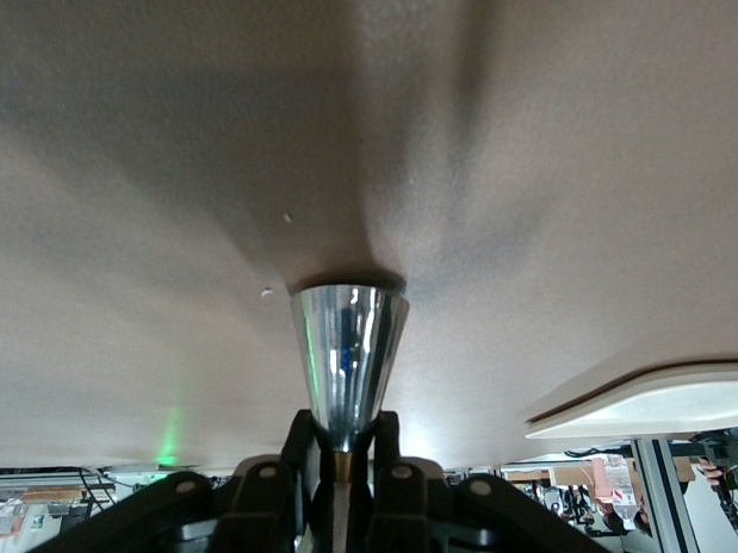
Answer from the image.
At what distance from the camera does the point at (647, 243) appear? (Unit: cm) 13.5 cm
For this image, determine the depth of the table near (563, 168). (Unit: cm) 10.1 cm
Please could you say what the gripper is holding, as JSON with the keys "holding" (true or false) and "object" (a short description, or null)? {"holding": true, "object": "shiny silver cone-shaped metal cup"}
In this picture, how far from the camera is the silver cup near (347, 359)? (Unit: cm) 14.2 cm
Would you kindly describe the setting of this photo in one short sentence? It is an indoor workspace with a cluttered background.
The point at (545, 426): less than 80 cm from camera? Answer yes or no. Yes
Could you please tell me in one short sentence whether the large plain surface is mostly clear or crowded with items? The surface is mostly clear.
